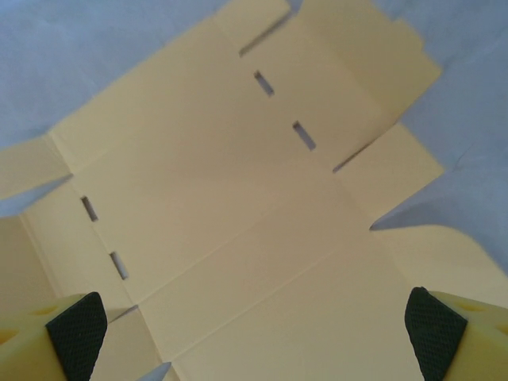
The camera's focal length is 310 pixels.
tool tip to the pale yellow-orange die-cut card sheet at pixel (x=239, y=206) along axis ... 10 cm
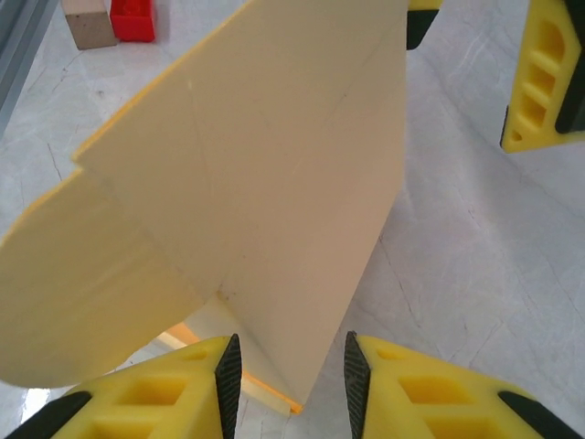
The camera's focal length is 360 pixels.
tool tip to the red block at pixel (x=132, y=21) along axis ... 26 cm
